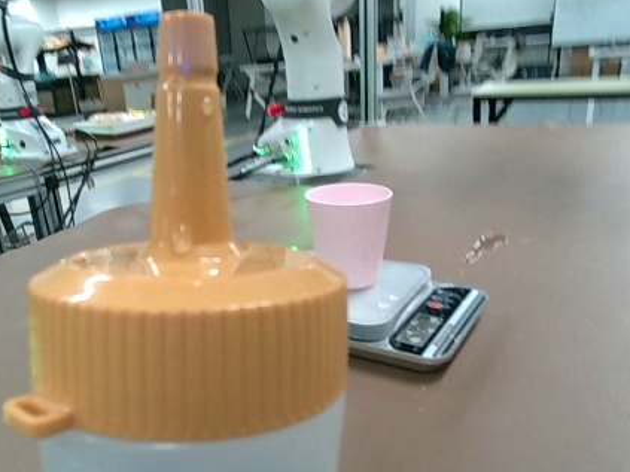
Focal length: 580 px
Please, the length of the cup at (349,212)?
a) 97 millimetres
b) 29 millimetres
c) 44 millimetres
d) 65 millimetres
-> a
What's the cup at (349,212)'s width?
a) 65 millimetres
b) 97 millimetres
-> a
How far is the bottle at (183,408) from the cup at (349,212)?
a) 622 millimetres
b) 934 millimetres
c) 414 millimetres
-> c
